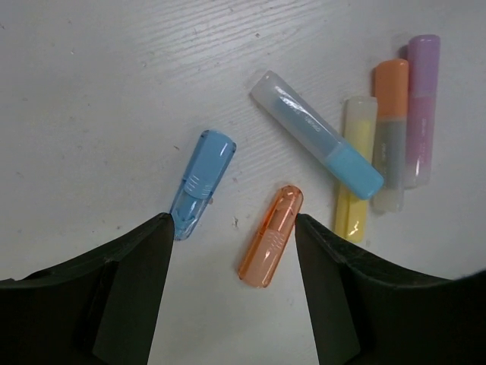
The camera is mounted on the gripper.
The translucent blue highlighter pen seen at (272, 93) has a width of 0.022 m.
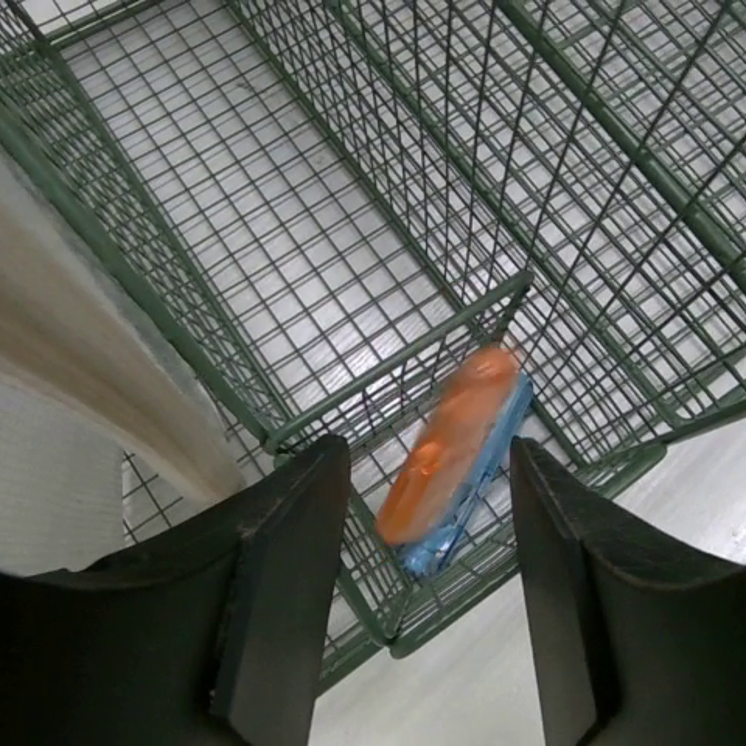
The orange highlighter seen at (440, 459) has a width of 0.021 m.
